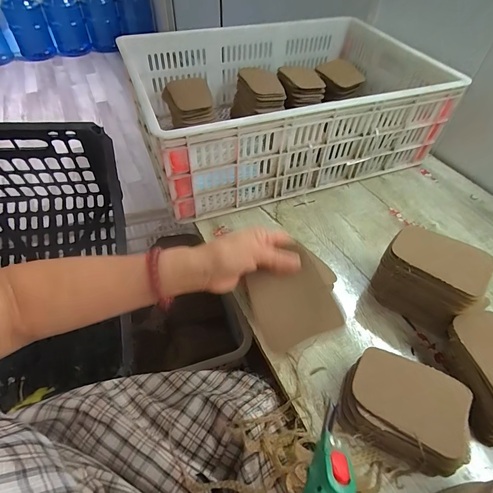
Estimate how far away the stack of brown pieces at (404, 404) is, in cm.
36.8
